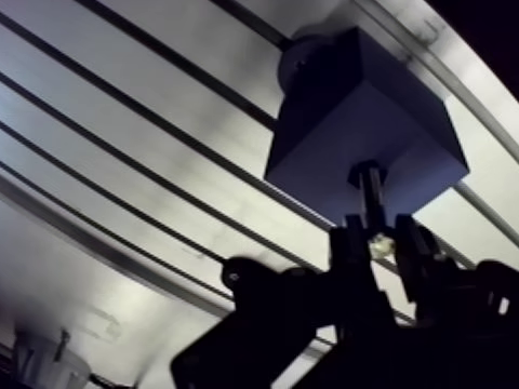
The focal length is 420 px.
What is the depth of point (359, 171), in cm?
20.0
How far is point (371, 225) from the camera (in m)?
0.175
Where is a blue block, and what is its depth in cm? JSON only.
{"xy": [361, 115], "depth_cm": 17.9}
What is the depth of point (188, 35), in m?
0.230
